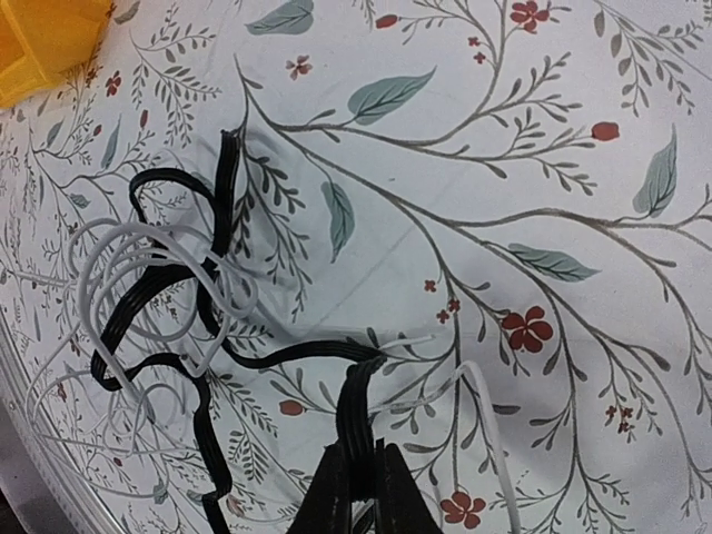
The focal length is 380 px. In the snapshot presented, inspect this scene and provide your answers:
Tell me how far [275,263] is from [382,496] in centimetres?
9.4

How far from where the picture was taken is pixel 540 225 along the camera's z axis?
10.7 centimetres

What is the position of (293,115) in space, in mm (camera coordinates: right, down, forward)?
(-24, -56, 134)

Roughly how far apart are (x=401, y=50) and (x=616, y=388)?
13.7 cm

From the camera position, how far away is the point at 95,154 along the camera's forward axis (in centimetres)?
18.3

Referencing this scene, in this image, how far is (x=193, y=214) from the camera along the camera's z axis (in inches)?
6.08

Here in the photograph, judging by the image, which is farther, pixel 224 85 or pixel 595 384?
pixel 224 85

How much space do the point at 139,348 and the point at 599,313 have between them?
0.207 metres

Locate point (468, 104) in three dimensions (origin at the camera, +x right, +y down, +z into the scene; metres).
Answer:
(0.036, -0.052, 0.112)

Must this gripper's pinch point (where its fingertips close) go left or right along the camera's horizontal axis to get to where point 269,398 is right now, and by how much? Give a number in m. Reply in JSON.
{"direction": "left", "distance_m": 0.037}

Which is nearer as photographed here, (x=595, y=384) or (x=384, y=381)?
(x=595, y=384)

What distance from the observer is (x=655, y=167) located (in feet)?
0.301

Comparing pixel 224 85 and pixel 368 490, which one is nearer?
pixel 368 490

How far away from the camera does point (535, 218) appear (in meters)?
0.108

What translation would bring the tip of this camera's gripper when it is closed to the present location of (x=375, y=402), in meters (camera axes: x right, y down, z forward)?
(0.005, -0.003, 0.037)

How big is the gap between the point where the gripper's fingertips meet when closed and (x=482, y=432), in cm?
4.8

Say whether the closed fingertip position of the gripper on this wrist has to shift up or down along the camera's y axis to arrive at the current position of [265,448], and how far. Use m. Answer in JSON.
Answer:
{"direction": "down", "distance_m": 0.029}

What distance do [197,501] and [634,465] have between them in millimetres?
214

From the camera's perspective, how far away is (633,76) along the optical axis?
0.298 feet

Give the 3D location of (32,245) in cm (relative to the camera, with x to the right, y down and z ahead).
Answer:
(-25.7, -1.5, 22.4)

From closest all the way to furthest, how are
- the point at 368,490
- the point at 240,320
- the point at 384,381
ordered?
1. the point at 368,490
2. the point at 384,381
3. the point at 240,320

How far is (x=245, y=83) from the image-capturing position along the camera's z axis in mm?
141

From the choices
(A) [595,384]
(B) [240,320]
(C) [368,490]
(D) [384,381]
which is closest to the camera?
(C) [368,490]

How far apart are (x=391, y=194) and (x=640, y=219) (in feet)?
0.271

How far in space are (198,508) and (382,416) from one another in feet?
0.455

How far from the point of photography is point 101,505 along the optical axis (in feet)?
0.737

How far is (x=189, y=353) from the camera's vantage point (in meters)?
0.161
